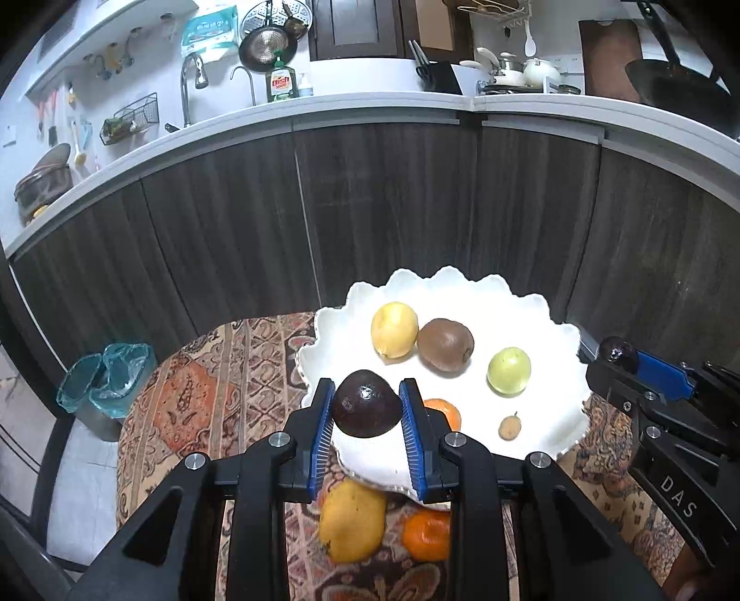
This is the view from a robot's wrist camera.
Operator: Packing a shelf left to right in the order shown in the photo, does the green fruit @ (508,371) go in before or after the yellow mango?
Robot: After
Operator: If the yellow mango and the brown kiwi were towed in a line straight toward the camera, would the yellow mango be in front?
Robot: Yes
Operator: A curtain is lowered over the photo from its top edge. Which of the yellow mango or the green fruit @ (508,371) gets covered first?
Robot: The green fruit
Operator: A cursor meant for the green fruit @ (508,371) was placed on the yellow lemon by mistake. Which direction, as seen in this photo, corrects it: left or right?
Robot: Right
